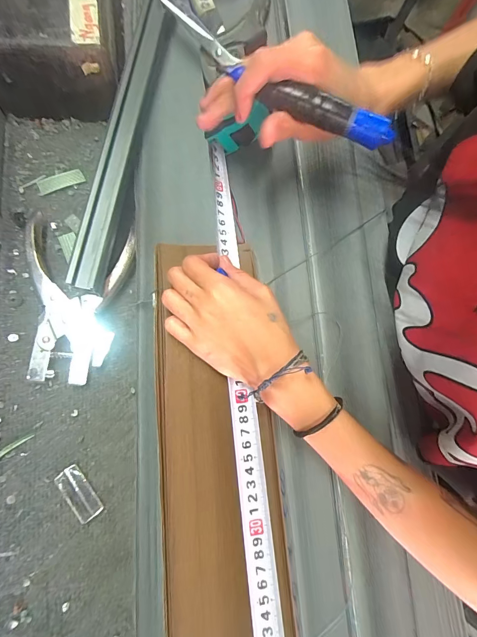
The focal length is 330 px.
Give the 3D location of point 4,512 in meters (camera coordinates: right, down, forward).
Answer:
(-0.189, 0.156, 0.257)

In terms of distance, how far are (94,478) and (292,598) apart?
0.182 meters

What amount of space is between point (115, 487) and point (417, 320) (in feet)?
0.895

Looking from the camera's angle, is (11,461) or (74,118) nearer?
(11,461)

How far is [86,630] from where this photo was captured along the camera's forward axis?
0.814 feet

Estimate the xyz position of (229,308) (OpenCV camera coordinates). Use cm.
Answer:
(-0.7, -0.7, 24.1)

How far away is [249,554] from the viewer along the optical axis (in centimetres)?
24.5

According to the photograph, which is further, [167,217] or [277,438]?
[167,217]

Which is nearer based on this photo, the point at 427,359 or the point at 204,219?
the point at 427,359

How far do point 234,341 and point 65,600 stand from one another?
24.3 cm

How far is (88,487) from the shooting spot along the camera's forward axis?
27.1cm

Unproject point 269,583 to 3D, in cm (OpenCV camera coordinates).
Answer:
(2.3, 19.7, 24.0)

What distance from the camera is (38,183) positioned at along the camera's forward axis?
0.326m

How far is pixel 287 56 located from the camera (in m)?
0.218

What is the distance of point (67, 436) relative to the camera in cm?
27.8

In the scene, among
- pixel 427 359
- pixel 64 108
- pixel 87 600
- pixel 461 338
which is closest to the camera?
pixel 461 338

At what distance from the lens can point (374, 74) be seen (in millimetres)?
268

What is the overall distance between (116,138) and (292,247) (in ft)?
0.631

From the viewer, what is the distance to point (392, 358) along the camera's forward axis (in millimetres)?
338

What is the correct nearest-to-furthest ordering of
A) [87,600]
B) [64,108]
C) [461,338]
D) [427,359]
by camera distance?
[461,338], [427,359], [87,600], [64,108]

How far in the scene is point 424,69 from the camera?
0.907 ft

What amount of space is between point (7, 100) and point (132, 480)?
0.375 metres

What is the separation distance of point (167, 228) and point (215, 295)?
11.7 centimetres
